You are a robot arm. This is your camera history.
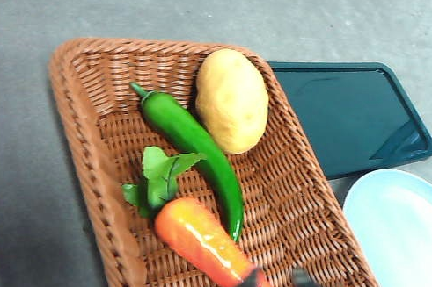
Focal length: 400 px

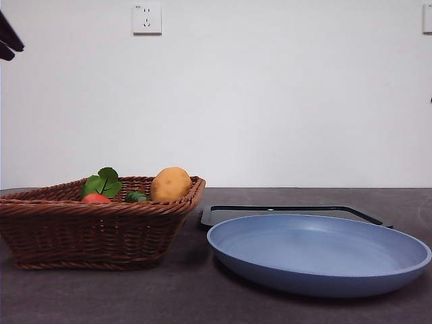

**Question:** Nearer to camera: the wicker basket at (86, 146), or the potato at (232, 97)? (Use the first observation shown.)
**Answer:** wicker basket

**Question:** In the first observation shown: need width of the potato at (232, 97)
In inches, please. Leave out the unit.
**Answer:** 2.6

